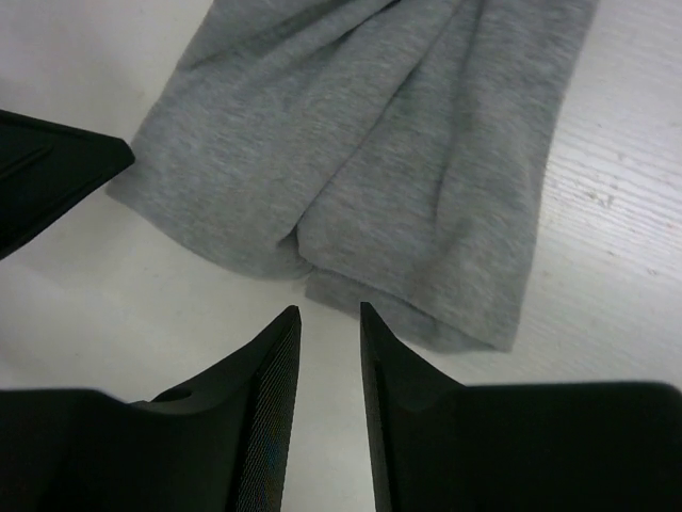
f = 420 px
**Estimate depth: the garment seen at [362, 149]. Answer in m.**
0.203 m

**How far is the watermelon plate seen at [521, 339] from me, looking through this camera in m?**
no watermelon plate visible

